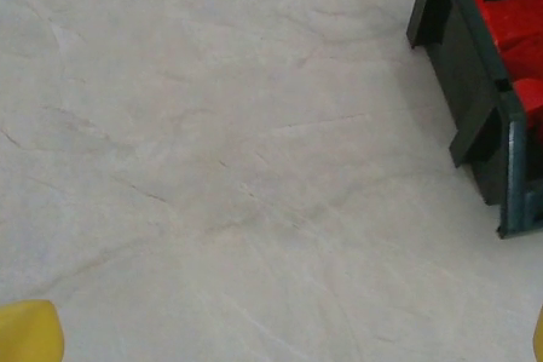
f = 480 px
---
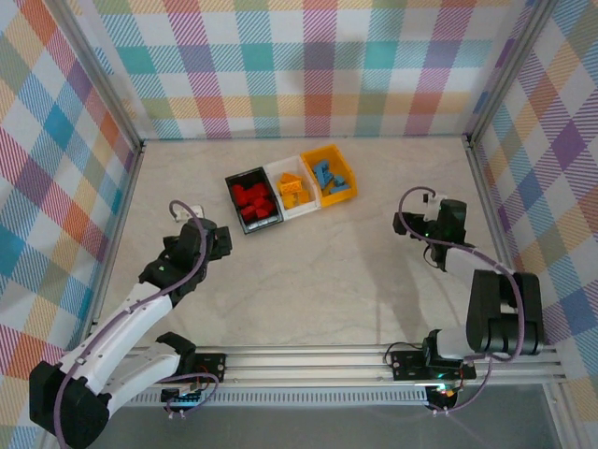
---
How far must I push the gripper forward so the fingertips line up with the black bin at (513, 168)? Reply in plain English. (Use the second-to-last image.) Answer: Estimated 5 inches.
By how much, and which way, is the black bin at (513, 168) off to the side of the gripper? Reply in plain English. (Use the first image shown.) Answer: It's 4 inches right.
